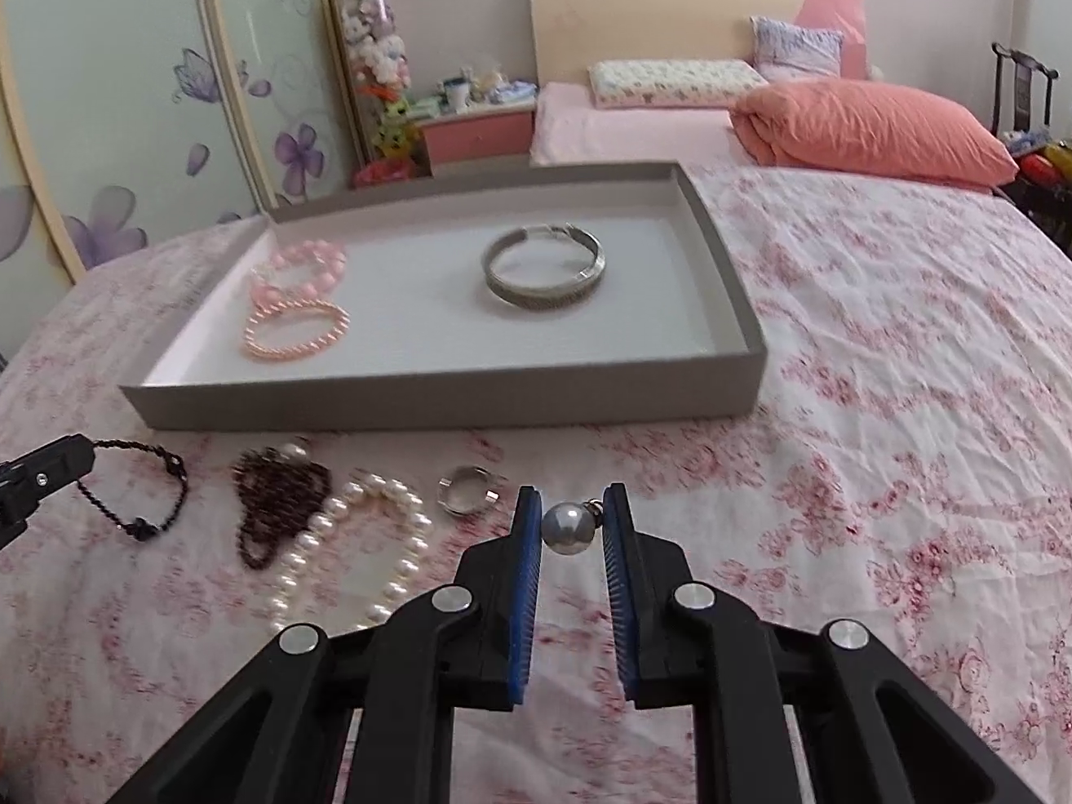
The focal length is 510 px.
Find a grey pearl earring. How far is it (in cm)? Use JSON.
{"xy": [566, 523], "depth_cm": 12.1}
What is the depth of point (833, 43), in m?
1.616
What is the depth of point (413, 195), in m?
0.342
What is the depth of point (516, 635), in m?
0.073
